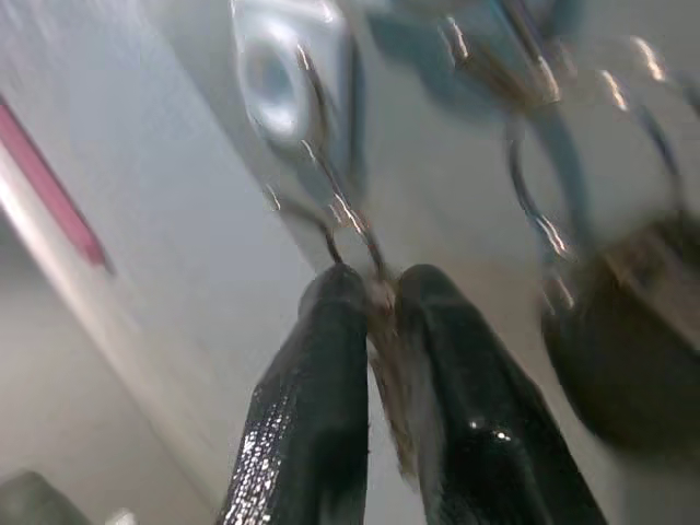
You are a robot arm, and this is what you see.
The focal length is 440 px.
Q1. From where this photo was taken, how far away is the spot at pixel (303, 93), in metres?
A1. 0.109 metres

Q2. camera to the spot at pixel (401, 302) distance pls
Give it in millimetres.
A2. 87 millimetres

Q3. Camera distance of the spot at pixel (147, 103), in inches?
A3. 7.7 inches

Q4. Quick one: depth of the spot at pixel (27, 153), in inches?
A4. 21.4 inches

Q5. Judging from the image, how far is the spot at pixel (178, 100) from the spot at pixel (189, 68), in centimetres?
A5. 2.4 centimetres

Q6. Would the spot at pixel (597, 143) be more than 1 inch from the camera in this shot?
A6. yes

